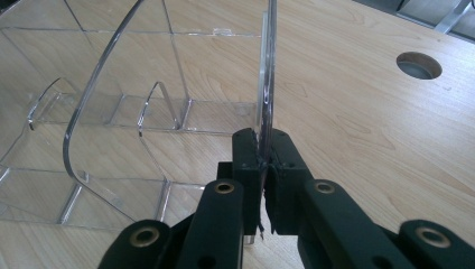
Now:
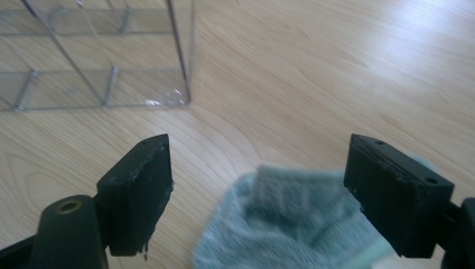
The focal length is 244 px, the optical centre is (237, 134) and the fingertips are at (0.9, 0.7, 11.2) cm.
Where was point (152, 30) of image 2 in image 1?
[212, 130]
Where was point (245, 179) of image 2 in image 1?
out of view
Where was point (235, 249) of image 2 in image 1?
out of view
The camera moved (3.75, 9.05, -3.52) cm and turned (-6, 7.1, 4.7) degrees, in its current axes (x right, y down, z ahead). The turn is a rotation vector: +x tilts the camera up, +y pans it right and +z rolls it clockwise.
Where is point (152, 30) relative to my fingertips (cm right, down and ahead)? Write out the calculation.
Same point in image 1: (212, 130)
Lens distortion: small
Without the rotation = (212, 130) rotated by (6, -7.1, -4.7) degrees = (179, 107)
Shift in y = 107 - 30 = 77 px
Pixels from centre = 107 - 134 = -27 px
Depth = (focal length * move down - pixels from centre * move ahead) / shift = (244 * 9.05 - (-27) * (-3.52)) / 77 = (2208.2 - 95.04) / 77 = 2113.16 / 77 = 27.4 cm
Right of the camera = (x - centre x) * depth / focal length = (152 - 237) * 27.4 / 244 = -9.5 cm
Down from the camera = (y - centre y) * depth / focal length = (30 - 134) * 27.4 / 244 = -11.7 cm
Offset = (right, down, depth) - fingertips = (-9.5, -11.7, 27.4) - (0.9, 0.7, 11.2) = (-10.4, -12.4, 16.2) cm
Between the fingers? no
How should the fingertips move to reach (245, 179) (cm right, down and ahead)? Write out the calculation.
Same point in image 1: out of view, so can't triangulate
Estimated depth ≈ 18.8 cm
Right of the camera = (x - centre x) * depth / focal length = (245 - 237) * 18.8 / 244 = 0.6 cm
Down from the camera = (y - centre y) * depth / focal length = (179 - 134) * 18.8 / 244 = 3.5 cm
Offset = (right, down, depth) - fingertips = (0.6, 3.5, 18.8) - (0.9, 0.7, 11.2) = (-0.3, 2.8, 7.6) cm
Between the fingers? no
